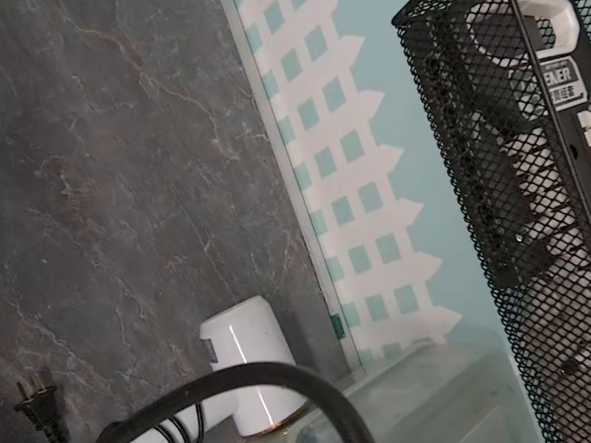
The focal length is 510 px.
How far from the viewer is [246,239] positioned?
23.23 inches

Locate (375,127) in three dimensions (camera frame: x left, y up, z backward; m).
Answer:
(-0.092, 0.097, -0.566)

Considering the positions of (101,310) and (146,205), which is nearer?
(101,310)

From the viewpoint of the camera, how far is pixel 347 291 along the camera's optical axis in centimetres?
65.1

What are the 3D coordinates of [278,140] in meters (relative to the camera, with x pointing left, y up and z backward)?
(0.016, 0.096, -0.675)

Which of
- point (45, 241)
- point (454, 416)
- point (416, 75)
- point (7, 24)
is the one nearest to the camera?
point (416, 75)

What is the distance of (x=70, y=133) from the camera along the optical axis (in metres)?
0.521

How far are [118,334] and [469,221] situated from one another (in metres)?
0.341

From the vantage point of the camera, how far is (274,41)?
662mm

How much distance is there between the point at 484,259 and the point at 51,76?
1.424ft

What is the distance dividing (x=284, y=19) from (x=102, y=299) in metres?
0.367

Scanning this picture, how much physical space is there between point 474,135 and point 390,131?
0.270m

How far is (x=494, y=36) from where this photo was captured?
0.905ft

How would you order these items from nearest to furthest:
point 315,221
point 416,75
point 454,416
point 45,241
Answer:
point 416,75, point 454,416, point 45,241, point 315,221

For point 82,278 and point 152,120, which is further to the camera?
point 152,120

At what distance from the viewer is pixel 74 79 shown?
1.763ft

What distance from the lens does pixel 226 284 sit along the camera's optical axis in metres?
0.563

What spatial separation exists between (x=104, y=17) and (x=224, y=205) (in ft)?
0.701

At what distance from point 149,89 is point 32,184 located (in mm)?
153

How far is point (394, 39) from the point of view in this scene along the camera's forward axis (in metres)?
0.525

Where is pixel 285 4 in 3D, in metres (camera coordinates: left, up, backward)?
(0.006, 0.241, -0.635)

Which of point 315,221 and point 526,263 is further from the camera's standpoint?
point 315,221

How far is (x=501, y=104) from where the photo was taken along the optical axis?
0.281 meters
